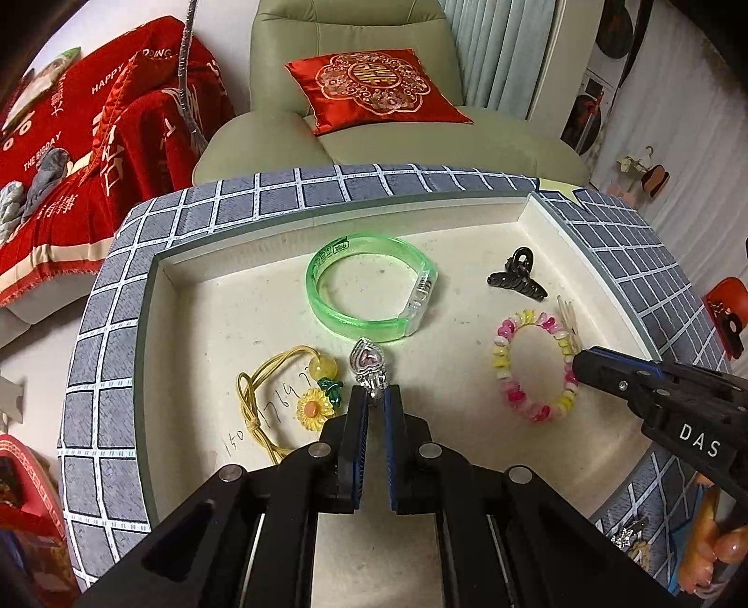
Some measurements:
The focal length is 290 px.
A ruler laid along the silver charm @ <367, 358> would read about 3 centimeters.
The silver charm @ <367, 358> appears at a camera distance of 14 centimeters.
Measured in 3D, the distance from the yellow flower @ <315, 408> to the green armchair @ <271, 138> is 52 centimeters.
